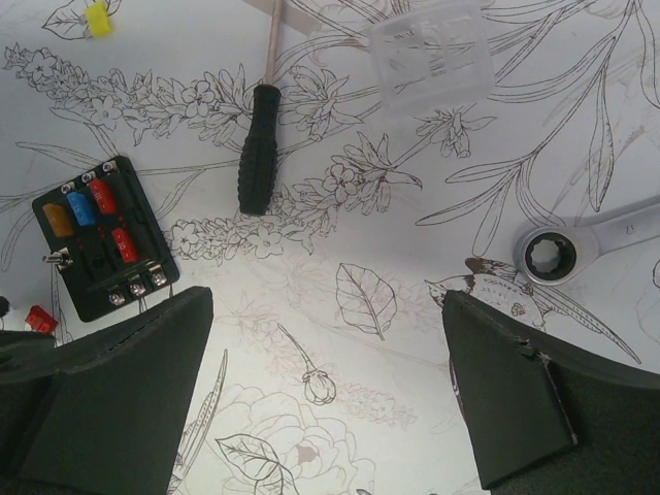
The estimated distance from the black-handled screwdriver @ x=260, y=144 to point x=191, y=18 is ninety-six millimetres.
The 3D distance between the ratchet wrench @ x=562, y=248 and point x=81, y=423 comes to two hundred twenty-eight millimetres.
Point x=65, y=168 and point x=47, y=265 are sixty-four millimetres apart.
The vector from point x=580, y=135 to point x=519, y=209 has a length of fifty-two millimetres.
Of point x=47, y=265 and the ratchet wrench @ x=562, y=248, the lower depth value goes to the ratchet wrench @ x=562, y=248.
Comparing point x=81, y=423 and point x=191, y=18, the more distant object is point x=191, y=18.
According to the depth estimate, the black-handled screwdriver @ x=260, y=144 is two hundred twenty-six millimetres from the camera.
